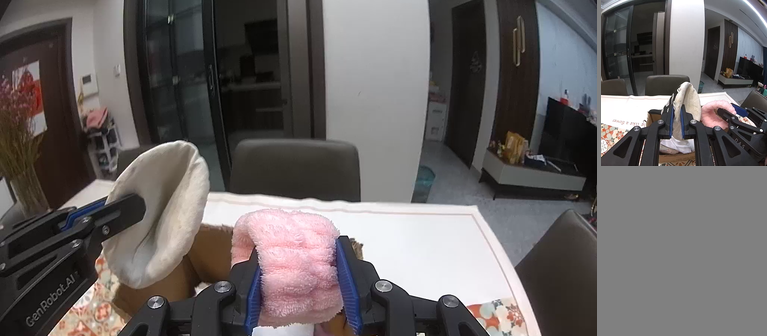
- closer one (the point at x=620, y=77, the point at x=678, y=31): the point at x=678, y=31
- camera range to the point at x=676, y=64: 131 centimeters
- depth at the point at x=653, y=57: 142 centimeters
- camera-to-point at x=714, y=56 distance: 276 centimeters
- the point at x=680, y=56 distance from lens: 126 centimeters
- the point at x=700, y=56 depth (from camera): 133 centimeters
